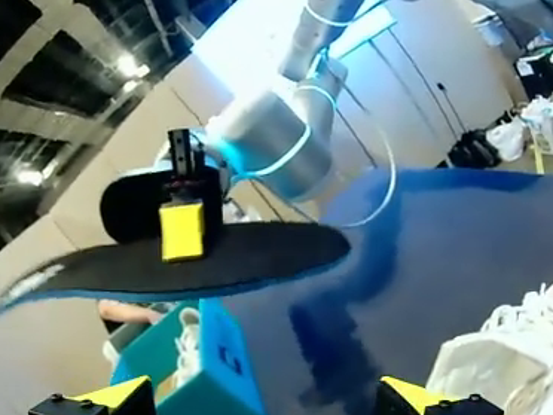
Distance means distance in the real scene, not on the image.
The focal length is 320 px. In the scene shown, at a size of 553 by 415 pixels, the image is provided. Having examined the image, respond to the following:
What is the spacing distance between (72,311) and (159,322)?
202.5 cm

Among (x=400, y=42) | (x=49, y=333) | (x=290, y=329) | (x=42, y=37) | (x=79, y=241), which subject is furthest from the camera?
(x=42, y=37)

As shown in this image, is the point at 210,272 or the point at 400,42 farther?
the point at 400,42

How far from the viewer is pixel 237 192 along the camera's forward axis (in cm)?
232.9

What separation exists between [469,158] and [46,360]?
3494mm

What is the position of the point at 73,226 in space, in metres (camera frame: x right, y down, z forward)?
(-1.802, 0.100, 2.389)

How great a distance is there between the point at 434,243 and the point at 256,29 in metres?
1.593

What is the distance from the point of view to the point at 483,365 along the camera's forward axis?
202 mm

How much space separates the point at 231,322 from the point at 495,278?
547 mm

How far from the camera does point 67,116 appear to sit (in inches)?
191.21

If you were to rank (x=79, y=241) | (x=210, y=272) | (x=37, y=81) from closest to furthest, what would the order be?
(x=210, y=272), (x=79, y=241), (x=37, y=81)

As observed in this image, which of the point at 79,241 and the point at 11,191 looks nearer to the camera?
the point at 79,241

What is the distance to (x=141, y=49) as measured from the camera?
4.980 meters

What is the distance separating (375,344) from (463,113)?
253.9 cm

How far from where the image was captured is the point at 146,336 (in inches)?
26.89

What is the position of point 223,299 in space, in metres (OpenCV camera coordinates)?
(-0.165, 0.285, 0.942)

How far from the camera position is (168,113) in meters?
2.176

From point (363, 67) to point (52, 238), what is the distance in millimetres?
2920

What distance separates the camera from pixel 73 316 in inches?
80.95

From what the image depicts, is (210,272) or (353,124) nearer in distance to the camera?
(210,272)

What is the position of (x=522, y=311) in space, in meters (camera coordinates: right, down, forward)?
(0.205, 0.074, 0.190)

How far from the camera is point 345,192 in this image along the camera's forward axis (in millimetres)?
1062

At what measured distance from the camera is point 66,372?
5.539 ft
